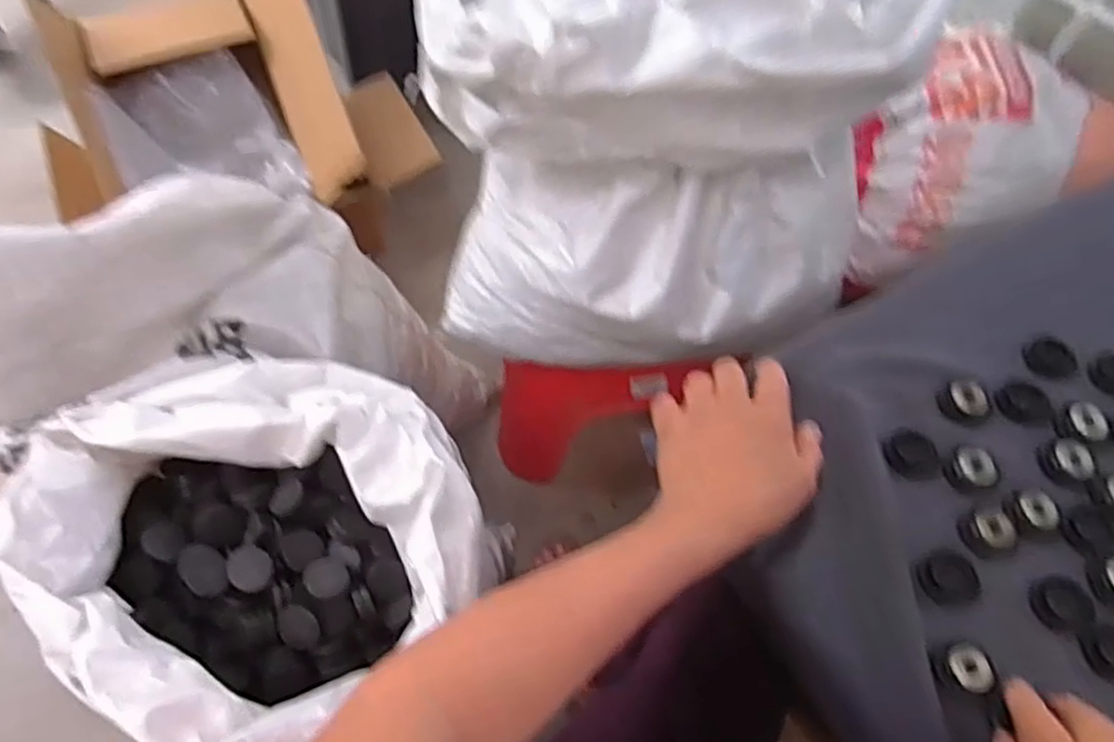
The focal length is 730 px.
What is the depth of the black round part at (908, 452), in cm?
48.6
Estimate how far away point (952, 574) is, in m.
0.447
